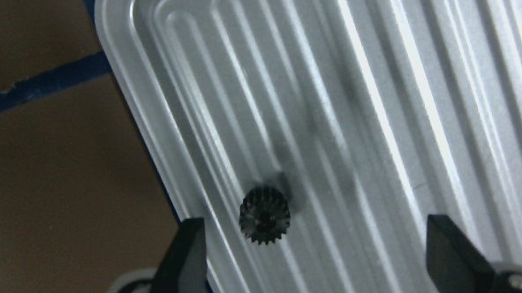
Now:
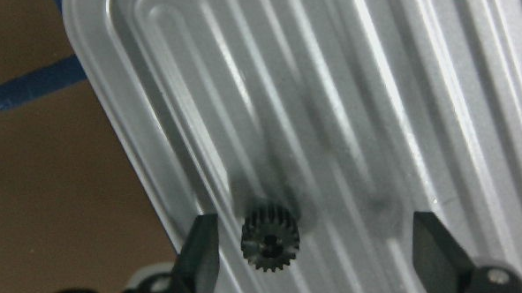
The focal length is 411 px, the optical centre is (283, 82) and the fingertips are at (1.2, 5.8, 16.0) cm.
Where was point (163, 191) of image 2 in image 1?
[173, 173]
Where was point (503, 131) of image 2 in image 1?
[466, 125]
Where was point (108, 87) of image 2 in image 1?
[129, 81]
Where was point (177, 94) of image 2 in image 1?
[187, 88]
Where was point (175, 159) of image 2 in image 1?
[184, 145]
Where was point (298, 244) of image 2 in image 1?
[288, 221]
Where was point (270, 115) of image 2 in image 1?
[268, 107]
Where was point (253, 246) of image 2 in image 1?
[251, 219]
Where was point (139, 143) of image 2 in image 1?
[154, 130]
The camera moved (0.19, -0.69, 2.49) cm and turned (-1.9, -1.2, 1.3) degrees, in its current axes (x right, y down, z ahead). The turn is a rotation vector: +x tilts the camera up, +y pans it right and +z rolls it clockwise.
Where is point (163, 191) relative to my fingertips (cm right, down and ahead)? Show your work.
Same point in image 1: (173, 173)
Lens distortion: small
Corrected for the turn = (173, 173) rotated by (1.9, 1.2, -1.3) degrees = (185, 161)
Parallax in y = 161 - 191 = -30 px
Pixels from centre = 161 - 82 = 79 px
Depth = (focal length · move down - pixels from centre · move ahead) / parallax = (411 · (-0.69) - 79 · 2.49) / (-30) = (-283.59 - 196.71) / (-30) = -480.3 / (-30) = 16.0 cm
Right of the camera = (x - centre x) · depth / focal length = (163 - 283) · 16.0 / 411 = -4.7 cm
Down from the camera = (y - centre y) · depth / focal length = (191 - 82) · 16.0 / 411 = 4.2 cm
Offset = (right, down, depth) - fingertips = (-4.7, 4.2, 16.0) - (1.2, 5.8, 16.0) = (-5.9, -1.6, 0.0) cm
Between the fingers? no
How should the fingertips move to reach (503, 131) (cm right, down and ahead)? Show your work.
Same point in image 1: (466, 125)
Lens distortion: small
Corrected for the turn = (466, 125) rotated by (1.9, 1.2, -1.3) degrees = (477, 107)
Parallax in x = 477 - 503 = -26 px
Pixels from centre = 477 - 283 = 194 px
Depth = (focal length · move right - pixels from centre · move ahead) / parallax = (411 · 0.19 - 194 · 2.49) / (-26) = (78.09 - 483.06) / (-26) = -404.97 / (-26) = 15.6 cm
Right of the camera = (x - centre x) · depth / focal length = (503 - 283) · 15.6 / 411 = 8.4 cm
Down from the camera = (y - centre y) · depth / focal length = (131 - 82) · 15.6 / 411 = 1.9 cm
Offset = (right, down, depth) - fingertips = (8.4, 1.9, 15.6) - (1.2, 5.8, 16.0) = (7.2, -3.9, -0.4) cm
Between the fingers? no
